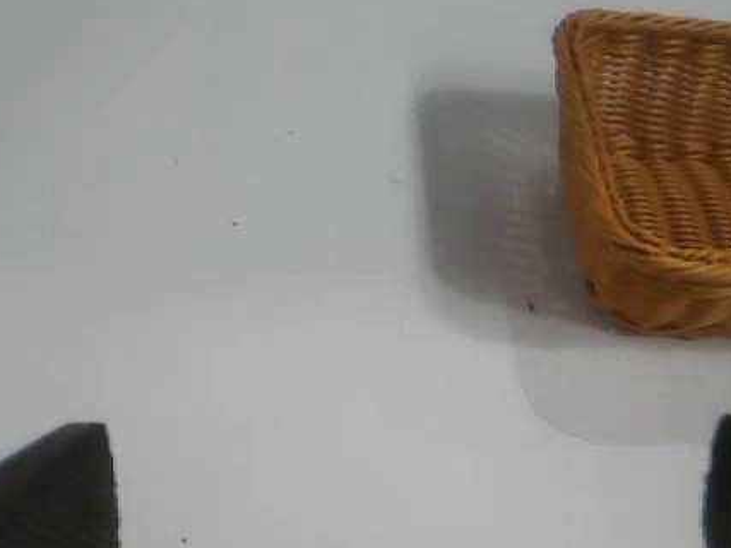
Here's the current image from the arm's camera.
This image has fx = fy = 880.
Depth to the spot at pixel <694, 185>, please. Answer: 20.7 inches.
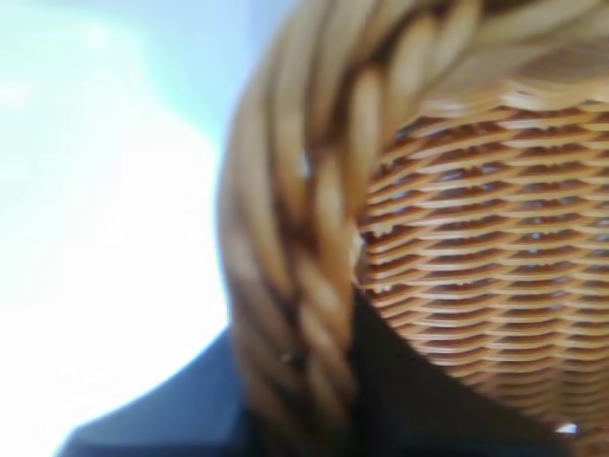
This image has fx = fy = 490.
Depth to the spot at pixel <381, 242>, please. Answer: 5.7 inches.
